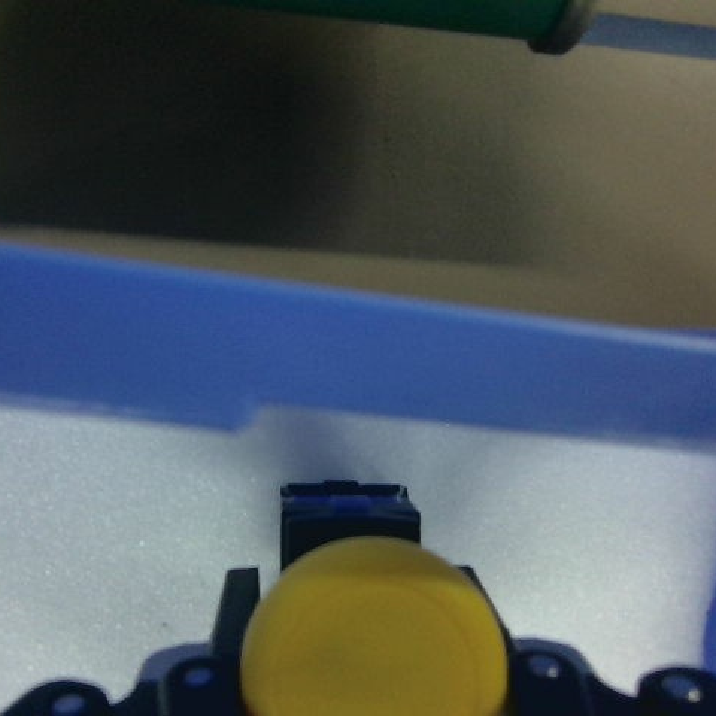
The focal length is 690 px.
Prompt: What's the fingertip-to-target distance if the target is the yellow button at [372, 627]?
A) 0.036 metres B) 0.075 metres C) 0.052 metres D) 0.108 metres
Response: C)

